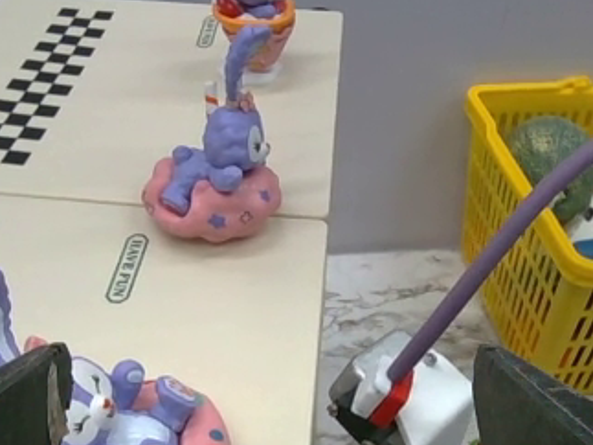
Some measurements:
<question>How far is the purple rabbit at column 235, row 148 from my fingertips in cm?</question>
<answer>17.8</answer>
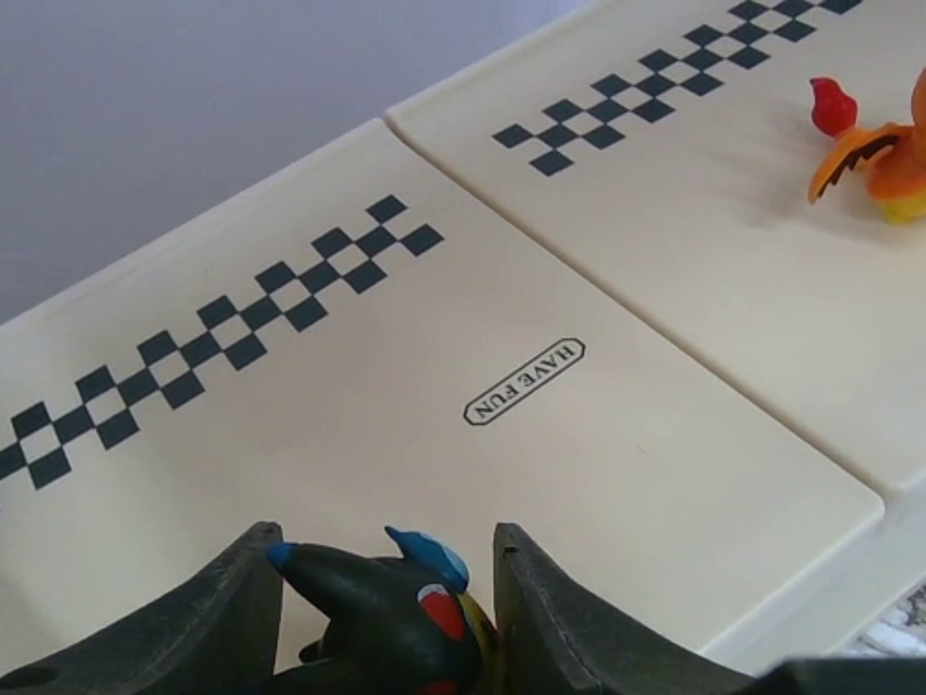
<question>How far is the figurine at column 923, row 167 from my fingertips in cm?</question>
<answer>18.5</answer>
